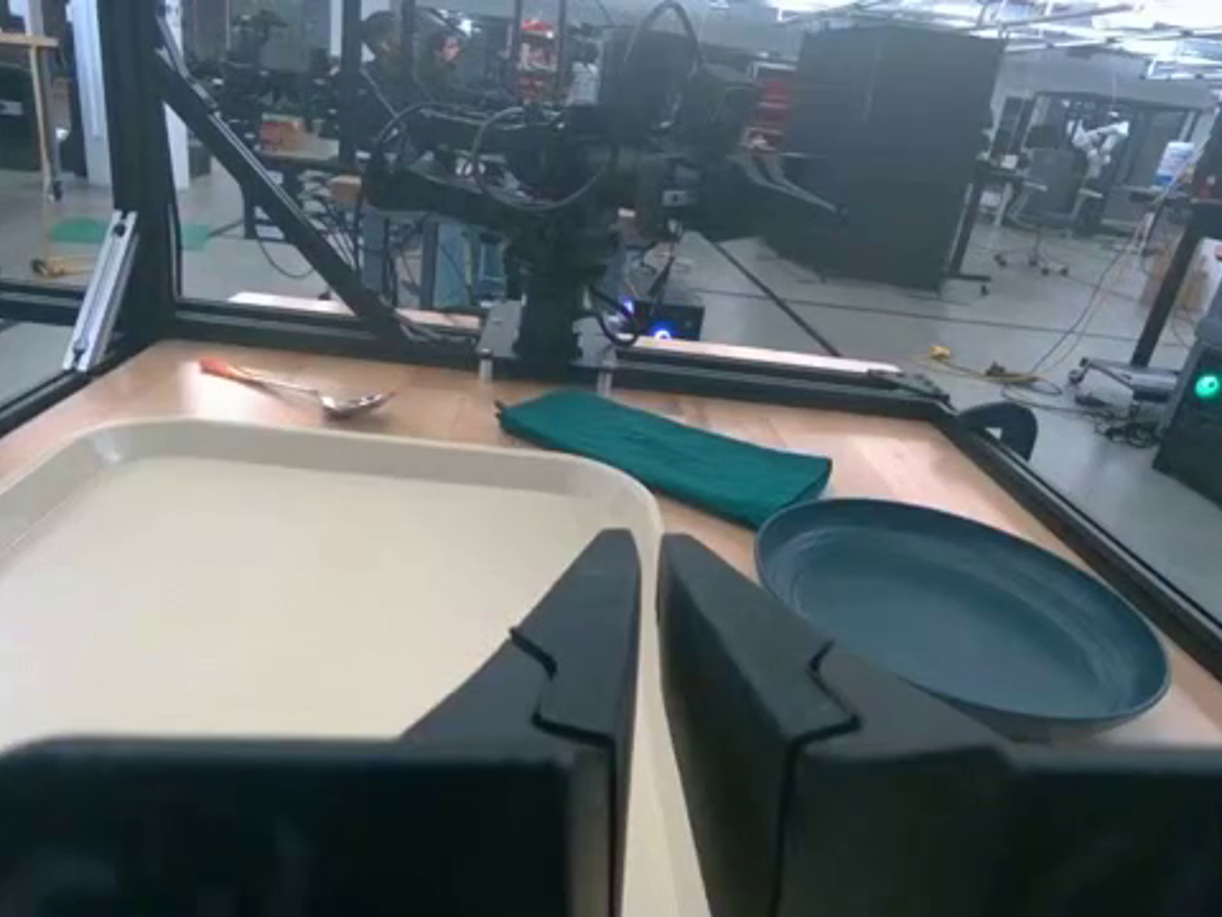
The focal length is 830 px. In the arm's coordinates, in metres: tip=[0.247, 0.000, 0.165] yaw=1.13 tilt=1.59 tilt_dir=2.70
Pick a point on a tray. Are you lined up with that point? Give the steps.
Tray: pixel (184, 587)
Where the gripper would land if lowered straight down: below the image
Offset right in the image: about -0.181 m
Offset up in the image: about 0.264 m
Image right, in the arm's axes = (cos(yaw), sin(yaw)) = (cos(1.13), sin(1.13)) = (0.427, 0.904)
Image up, in the arm's axes = (-sin(yaw), cos(yaw)) = (-0.904, 0.427)
Move = offset right * image right + offset up * image up = -0.181 * (0.427, 0.904) + 0.264 * (-0.904, 0.427) = (-0.316, -0.051) m
Target = tip + move = (0.247, 0.000) + (-0.316, -0.051) = (-0.069, -0.051) m
Distance to move = sqrt((-0.316)^2 + (-0.051)^2) = 0.320 m
Lined up (within 0.02 m)? 0.320 >= 0.02, so no
